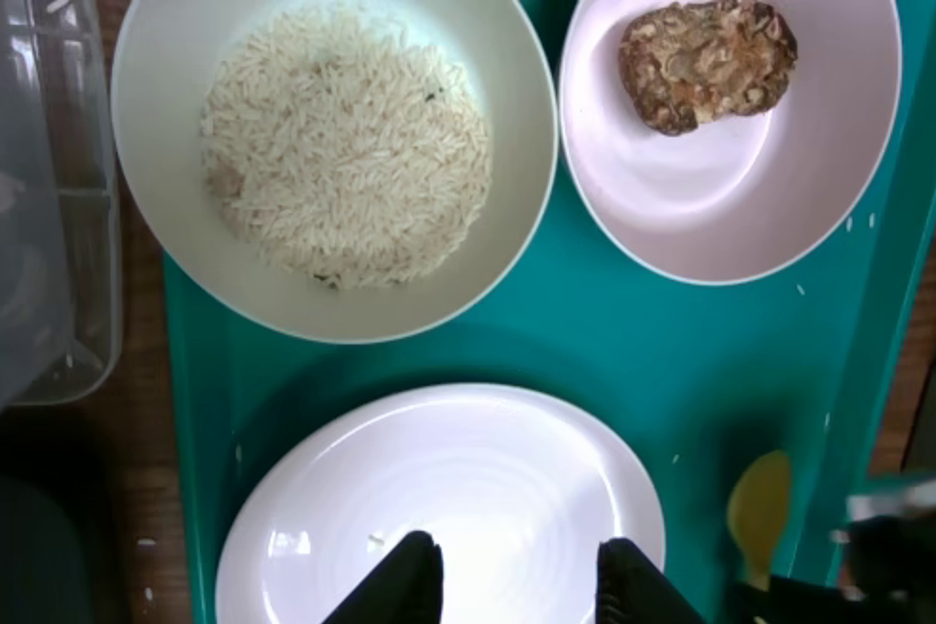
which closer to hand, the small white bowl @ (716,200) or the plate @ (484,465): plate
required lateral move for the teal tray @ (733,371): right
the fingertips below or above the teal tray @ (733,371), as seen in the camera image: below
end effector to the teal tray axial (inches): 7
